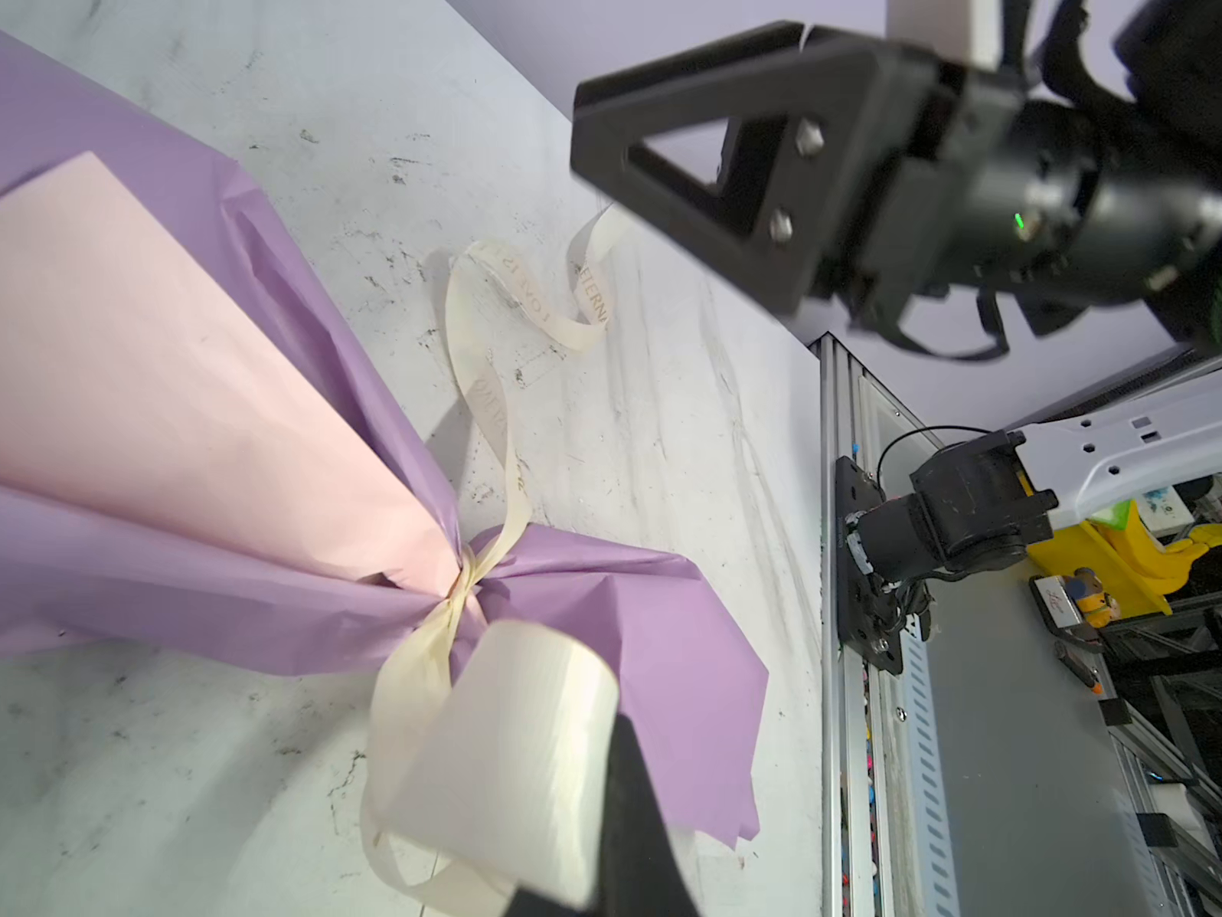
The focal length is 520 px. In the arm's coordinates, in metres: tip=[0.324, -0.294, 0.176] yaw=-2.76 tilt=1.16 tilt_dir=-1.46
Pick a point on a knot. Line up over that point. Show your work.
Knot: pixel (460, 587)
Spot straight below the gripper: (390, 805)
Gap right in the image ≈ -0.002 m
Gap up in the image ≈ 0.062 m
Image right, in the arm's axes = (cos(yaw), sin(yaw)) = (cos(-2.76), sin(-2.76)) = (-0.928, -0.372)
Image up, in the arm's axes = (-sin(yaw), cos(yaw)) = (0.372, -0.928)
Move = gap right × image right + gap up × image up = -0.002 × (-0.928, -0.372) + 0.062 × (0.372, -0.928) = (0.025, -0.057) m
Goal = tip + move = (0.324, -0.294) + (0.025, -0.057) = (0.349, -0.351) m
Distance to move = √(0.025² + (-0.057)²) = 0.062 m
Lined up to begin with (within 0.02 m)? 0.062 ≥ 0.02, so no
